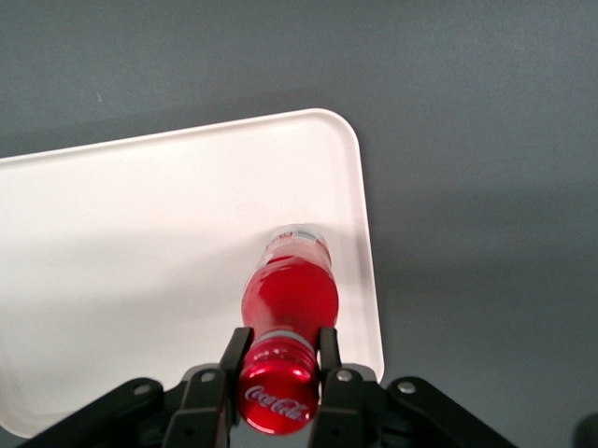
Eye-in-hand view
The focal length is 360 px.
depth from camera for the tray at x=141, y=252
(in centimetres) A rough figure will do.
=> Around 26 cm.
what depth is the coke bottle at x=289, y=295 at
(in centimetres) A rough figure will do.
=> Roughly 16 cm from the viewpoint.
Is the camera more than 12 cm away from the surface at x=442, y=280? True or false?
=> True.
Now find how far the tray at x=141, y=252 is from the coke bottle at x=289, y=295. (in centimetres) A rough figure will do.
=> 15 cm or so.
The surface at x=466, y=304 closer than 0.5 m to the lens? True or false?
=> True.
